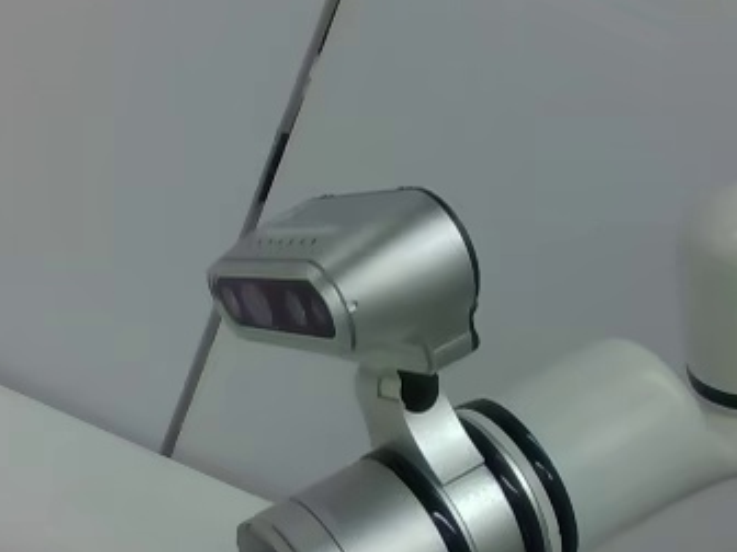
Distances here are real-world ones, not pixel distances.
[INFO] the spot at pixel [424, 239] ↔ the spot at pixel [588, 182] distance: 0.36 m.
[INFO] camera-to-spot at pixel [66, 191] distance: 0.76 m.
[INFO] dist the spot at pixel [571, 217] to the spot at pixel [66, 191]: 0.28 m.
